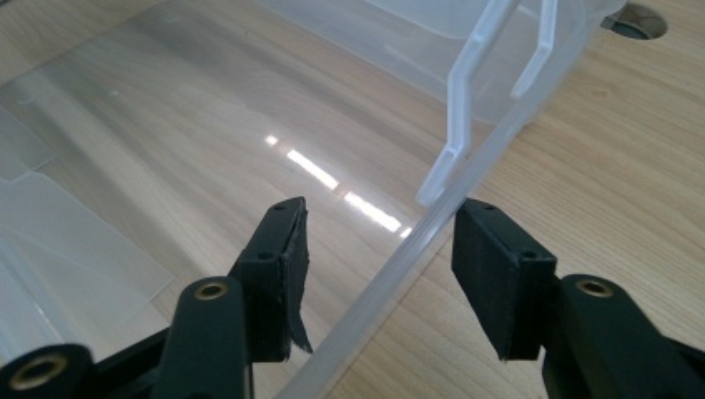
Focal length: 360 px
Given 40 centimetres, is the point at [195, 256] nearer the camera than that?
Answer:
yes
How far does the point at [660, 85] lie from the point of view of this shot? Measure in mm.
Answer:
247 millimetres
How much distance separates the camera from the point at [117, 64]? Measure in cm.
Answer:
26.9 centimetres
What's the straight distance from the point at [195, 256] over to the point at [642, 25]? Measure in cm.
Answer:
36.6 centimetres
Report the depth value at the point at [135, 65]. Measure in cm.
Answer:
26.8 centimetres
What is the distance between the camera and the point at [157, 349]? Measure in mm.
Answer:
63 millimetres
